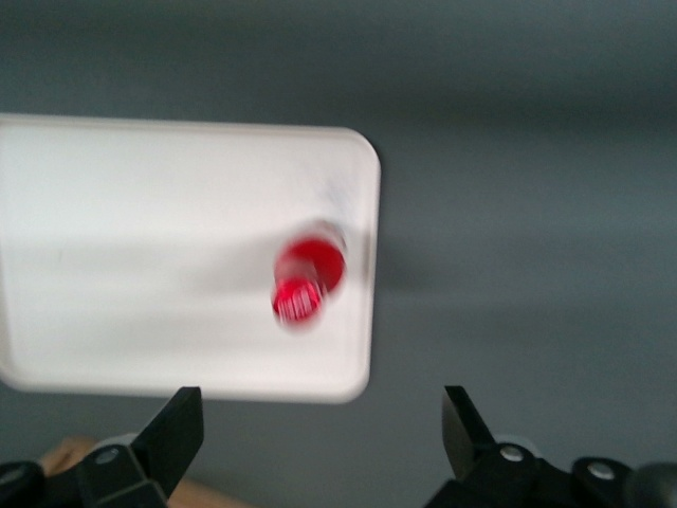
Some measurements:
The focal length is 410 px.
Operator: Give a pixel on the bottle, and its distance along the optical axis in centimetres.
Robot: [307, 275], 24.7 cm
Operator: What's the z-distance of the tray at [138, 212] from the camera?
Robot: 38.9 cm
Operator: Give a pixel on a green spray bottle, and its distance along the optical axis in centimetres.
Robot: not in this picture
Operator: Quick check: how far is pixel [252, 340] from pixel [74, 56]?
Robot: 30.8 cm
